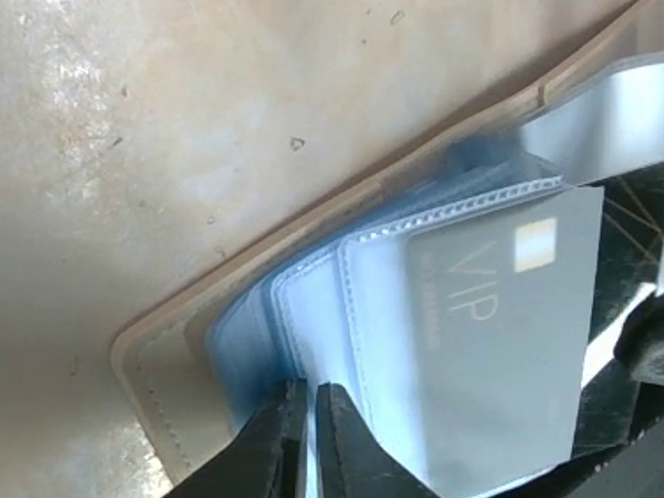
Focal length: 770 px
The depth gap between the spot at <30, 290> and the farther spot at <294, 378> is 1.2 inches.
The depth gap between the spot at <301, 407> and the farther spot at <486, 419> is 1.5 inches.
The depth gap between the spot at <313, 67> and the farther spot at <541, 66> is 1.6 inches.
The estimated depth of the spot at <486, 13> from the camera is 6.0 inches.
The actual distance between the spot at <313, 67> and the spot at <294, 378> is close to 2.2 inches.
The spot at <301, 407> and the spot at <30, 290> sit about 1.9 inches from each other.
